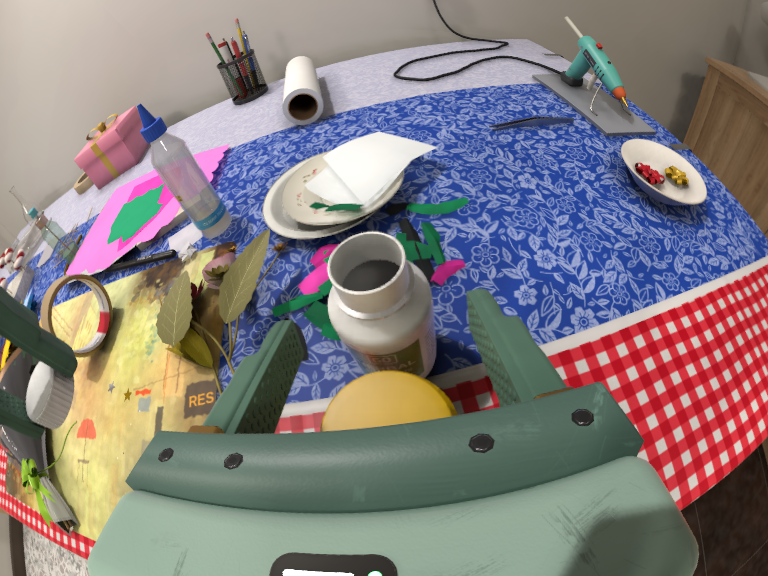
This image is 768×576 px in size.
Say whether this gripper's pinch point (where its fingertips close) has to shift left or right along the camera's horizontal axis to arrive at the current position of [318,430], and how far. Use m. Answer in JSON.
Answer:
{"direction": "left", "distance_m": 0.040}

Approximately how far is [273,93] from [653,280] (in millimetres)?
679

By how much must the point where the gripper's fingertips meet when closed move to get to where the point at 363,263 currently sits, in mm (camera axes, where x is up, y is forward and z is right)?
(30, 19, -9)

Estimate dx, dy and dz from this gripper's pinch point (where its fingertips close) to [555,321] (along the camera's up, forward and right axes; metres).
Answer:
(-0.006, 0.053, 0.119)

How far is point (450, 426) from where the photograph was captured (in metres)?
0.059

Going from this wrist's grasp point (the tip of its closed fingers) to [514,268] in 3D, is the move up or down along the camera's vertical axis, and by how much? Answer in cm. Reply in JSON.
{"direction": "up", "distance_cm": 3.2}

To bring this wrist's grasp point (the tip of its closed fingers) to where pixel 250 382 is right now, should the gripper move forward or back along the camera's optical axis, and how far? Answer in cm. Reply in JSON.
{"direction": "back", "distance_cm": 4.5}

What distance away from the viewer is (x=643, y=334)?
0.184 m

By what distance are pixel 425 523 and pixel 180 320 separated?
23.1cm

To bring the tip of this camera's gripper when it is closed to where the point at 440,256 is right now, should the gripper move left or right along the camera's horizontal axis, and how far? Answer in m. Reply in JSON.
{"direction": "right", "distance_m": 0.044}

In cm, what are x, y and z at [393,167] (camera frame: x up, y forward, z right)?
(10.8, 28.3, 0.9)

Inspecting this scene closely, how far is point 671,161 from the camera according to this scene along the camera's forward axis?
25.5 centimetres

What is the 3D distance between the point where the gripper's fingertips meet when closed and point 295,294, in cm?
12.6

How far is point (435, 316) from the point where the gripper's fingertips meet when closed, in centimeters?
8.1

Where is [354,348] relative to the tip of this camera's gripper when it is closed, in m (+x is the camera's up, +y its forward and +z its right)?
(-0.011, -0.001, -0.012)

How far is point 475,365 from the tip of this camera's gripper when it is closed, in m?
0.082

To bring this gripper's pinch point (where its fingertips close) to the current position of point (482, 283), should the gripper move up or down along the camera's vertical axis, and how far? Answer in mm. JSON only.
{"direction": "up", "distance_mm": 20}

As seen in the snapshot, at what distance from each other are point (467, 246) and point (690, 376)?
20.5 centimetres

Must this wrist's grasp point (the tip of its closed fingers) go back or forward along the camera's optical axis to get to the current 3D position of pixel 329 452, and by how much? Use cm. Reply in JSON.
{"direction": "back", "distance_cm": 9.3}

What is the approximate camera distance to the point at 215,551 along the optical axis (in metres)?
0.037
